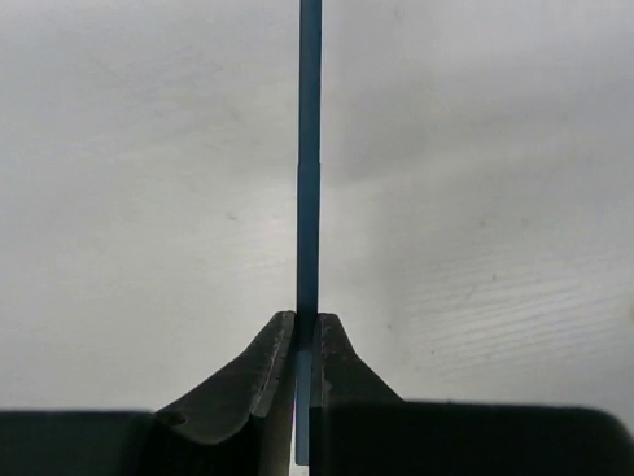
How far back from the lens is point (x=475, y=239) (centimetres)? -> The camera is 21.4 cm from point (x=475, y=239).
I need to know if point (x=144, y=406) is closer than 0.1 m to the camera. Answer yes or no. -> no
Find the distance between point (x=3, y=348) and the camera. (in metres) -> Roughly 0.231 m.
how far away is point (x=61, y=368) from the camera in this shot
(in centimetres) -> It's about 23.7 cm away.
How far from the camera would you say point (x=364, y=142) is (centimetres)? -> Around 19.7 cm.
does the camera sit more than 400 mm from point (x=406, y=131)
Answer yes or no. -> no
